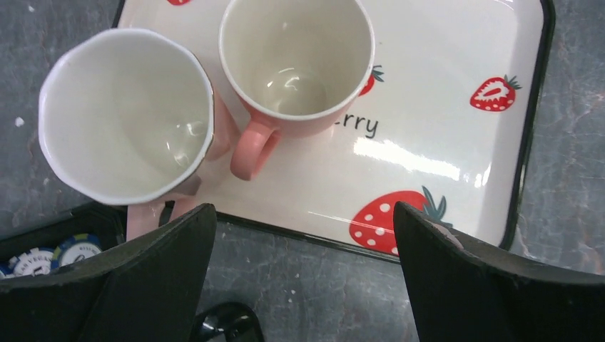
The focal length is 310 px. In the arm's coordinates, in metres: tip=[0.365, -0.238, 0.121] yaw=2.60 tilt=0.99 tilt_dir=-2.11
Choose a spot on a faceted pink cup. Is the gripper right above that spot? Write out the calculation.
Faceted pink cup: pixel (125, 113)
Where the gripper would land: (306, 207)
Gap right in the image ≈ -0.111 m
Gap up in the image ≈ 0.060 m
Image right, in the arm's axes = (cos(yaw), sin(yaw)) = (cos(2.60), sin(2.60)) = (-0.857, 0.516)
Image up, in the arm's axes = (-sin(yaw), cos(yaw)) = (-0.516, -0.857)
Move = gap right × image right + gap up × image up = -0.111 × (-0.857, 0.516) + 0.060 × (-0.516, -0.857) = (0.064, -0.109) m
New position = tip + move = (0.365, -0.238) + (0.064, -0.109) = (0.429, -0.347) m
Distance to move = √(0.064² + (-0.109)²) = 0.126 m
Lined up (within 0.02 m)? 0.126 ≥ 0.02, so no
